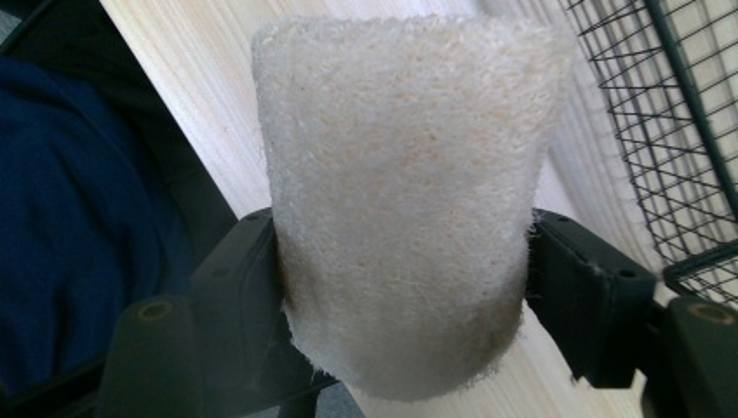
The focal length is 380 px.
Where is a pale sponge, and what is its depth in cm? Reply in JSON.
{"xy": [408, 105], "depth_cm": 5.8}
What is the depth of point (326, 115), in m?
0.061
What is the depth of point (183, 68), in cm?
21.3
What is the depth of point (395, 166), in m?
0.062
